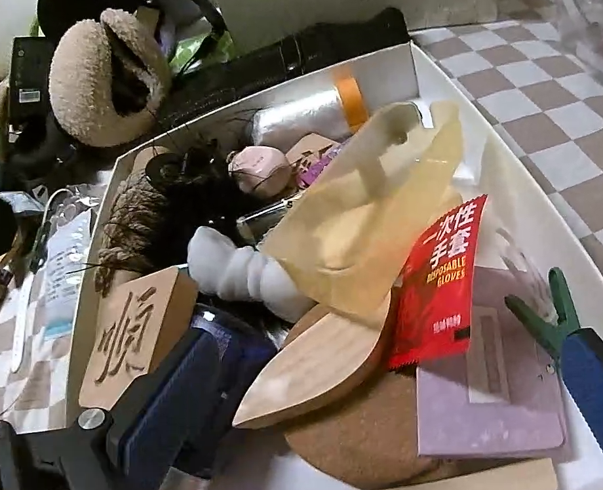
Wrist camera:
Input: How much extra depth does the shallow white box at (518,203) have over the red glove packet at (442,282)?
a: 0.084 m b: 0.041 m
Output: b
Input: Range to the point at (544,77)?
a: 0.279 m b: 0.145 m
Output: a
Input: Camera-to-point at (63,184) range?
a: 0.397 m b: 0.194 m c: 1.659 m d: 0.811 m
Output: a
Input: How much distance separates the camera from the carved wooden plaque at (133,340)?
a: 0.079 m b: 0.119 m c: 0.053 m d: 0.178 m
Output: d
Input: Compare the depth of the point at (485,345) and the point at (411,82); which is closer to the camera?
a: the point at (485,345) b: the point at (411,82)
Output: a
